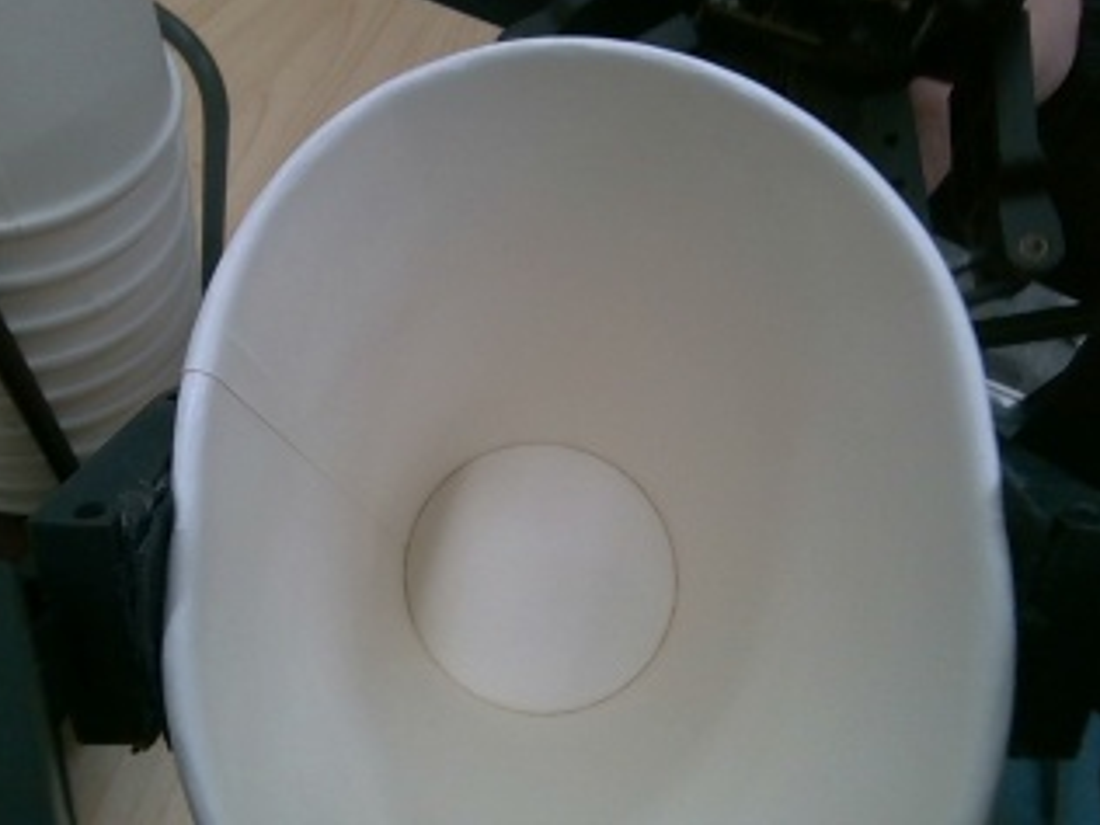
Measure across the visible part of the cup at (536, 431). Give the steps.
True span ~ 7.9 cm
Endpoints: (179, 431), (990, 431)
Span in pixels = 990 - 179 = 811 px
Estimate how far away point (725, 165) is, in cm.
8.7
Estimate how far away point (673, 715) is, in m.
0.110
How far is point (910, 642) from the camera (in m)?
0.075
